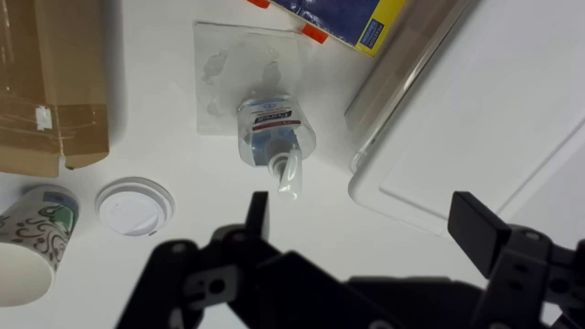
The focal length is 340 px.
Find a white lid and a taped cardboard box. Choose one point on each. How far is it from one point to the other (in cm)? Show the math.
White lid: pixel (135, 204), depth ≈ 41.8 cm
Taped cardboard box: pixel (53, 110), depth ≈ 30.2 cm
Gap in the image plane ≈ 9.9 cm
Depth gap = 41.8 - 30.2 = 11.6 cm
Total distance = sqrt(gap in the image plane^2 + depth gap^2) = sqrt(9.9^2 + 11.6^2) = 15.3 cm
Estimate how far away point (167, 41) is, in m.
0.35
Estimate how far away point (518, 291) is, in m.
0.08
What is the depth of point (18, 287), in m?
0.33
